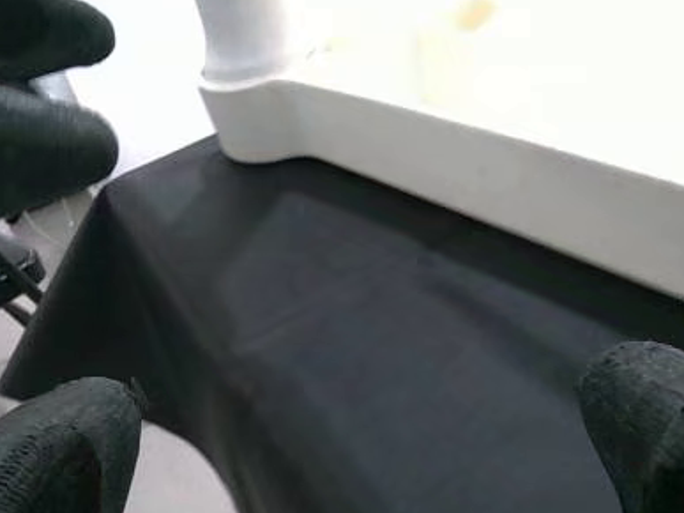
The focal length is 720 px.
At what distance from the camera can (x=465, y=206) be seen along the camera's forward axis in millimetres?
235

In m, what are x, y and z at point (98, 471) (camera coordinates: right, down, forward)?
(-0.029, 0.025, 0.082)

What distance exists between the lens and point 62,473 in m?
0.073

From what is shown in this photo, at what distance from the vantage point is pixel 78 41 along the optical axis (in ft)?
0.651

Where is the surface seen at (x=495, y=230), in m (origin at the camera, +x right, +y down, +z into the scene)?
(0.049, -0.008, 0.233)

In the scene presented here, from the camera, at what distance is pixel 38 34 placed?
19.5 cm

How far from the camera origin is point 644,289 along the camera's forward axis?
0.640ft

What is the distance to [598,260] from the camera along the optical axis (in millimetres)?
201

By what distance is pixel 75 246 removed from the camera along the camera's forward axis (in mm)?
338

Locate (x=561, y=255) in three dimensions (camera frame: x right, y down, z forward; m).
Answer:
(0.064, 0.000, 0.215)

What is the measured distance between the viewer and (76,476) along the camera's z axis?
7.6 centimetres

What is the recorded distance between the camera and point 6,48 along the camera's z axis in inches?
7.64
